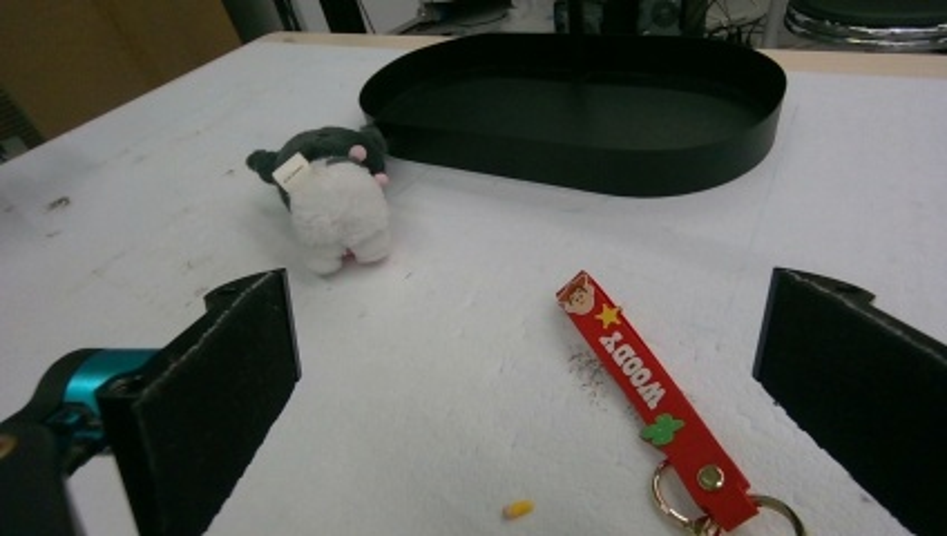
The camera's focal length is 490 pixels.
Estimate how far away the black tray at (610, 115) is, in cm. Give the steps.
Actual size ~ 28.6 cm
Opposite edges: (364, 109), (775, 119)
Size in pixels = sqrt((775 - 364)**2 + (119 - 109)**2) = 411 px
Distance from the camera = focal length * actual size / size in pixels = 490 * 28.6 / 411 = 34.1 cm
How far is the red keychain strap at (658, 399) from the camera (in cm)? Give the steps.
Actual size ~ 1.7 cm
Opposite edges: (639, 414), (677, 386)
Size in pixels = sqrt((677 - 639)**2 + (414 - 386)**2) = 47 px
Distance from the camera = focal length * actual size / size in pixels = 490 * 1.7 / 47 = 17.7 cm
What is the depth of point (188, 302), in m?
0.271
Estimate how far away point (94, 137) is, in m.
0.516
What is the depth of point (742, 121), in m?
0.304
